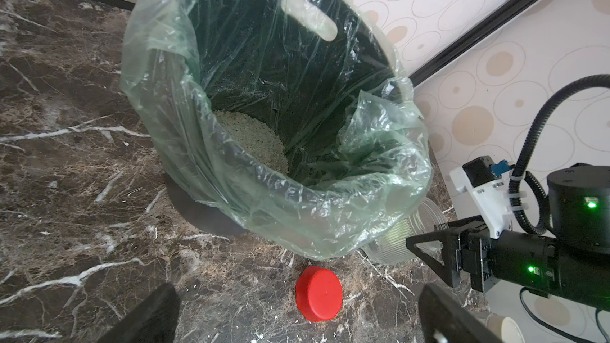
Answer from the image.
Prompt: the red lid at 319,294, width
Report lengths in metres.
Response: 0.073

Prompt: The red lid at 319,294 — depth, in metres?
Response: 0.354

